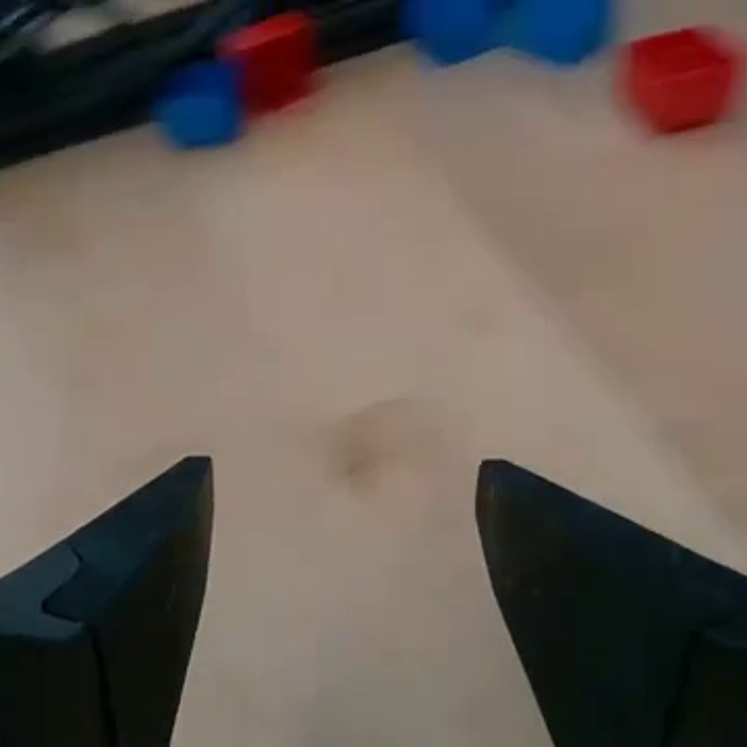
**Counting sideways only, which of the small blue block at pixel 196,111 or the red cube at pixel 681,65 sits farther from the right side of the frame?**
The small blue block.

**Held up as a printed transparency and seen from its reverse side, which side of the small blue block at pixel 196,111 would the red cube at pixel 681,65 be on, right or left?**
Left.

